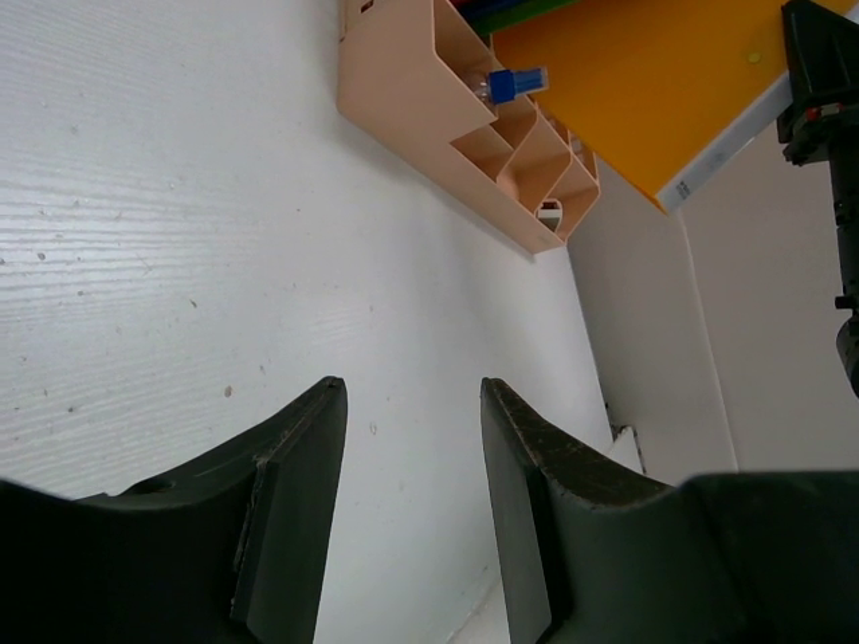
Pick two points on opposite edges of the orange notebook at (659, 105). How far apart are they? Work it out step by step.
Physical span ~ 16.9 cm
Edges: (544, 105), (787, 105)
Span in the image = 787 - 544 = 243 px
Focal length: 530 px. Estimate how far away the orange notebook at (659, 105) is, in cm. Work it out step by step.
Depth = focal length * physical span / span in the image = 530 * 16.9 / 243 = 36.9 cm
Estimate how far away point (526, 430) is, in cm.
10.0
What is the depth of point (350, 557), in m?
0.309
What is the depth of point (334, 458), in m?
0.131
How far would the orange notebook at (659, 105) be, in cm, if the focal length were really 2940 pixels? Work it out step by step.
Depth = focal length * physical span / span in the image = 2940 * 16.9 / 243 = 204.5 cm
